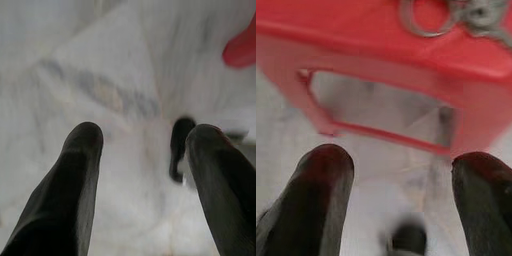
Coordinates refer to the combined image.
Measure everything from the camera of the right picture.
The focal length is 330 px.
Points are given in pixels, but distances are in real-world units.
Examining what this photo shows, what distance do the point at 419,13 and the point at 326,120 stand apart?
1.058 feet

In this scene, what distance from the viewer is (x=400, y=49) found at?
0.21 metres

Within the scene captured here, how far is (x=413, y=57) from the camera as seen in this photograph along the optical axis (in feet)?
0.70

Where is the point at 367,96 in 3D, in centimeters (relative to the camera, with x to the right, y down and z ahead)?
(-3.4, -6.1, 66.1)

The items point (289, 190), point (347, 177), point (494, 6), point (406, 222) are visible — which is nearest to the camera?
point (289, 190)

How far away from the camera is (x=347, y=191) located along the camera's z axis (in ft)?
0.32

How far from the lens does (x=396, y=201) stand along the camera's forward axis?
634 millimetres

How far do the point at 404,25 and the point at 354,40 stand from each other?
3.4 centimetres

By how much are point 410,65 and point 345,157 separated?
0.13m

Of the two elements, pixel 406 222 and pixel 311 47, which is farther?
pixel 406 222

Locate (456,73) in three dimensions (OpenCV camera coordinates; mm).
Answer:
(47, -35, 213)

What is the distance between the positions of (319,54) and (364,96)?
1.356ft

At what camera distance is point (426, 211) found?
0.63 metres

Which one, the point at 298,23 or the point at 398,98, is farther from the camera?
the point at 398,98

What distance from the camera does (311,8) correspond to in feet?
0.74

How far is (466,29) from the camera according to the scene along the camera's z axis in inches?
8.16

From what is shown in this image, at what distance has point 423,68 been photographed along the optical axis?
0.719 feet

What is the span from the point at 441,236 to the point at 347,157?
22.19 inches

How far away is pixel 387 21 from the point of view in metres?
0.22

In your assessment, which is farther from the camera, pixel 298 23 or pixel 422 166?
pixel 422 166

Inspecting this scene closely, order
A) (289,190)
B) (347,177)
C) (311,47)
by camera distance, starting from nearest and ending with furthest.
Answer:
(289,190) < (347,177) < (311,47)

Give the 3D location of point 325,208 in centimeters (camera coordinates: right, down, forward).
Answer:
(-1.2, 1.6, 6.4)

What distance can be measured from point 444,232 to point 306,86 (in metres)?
0.41
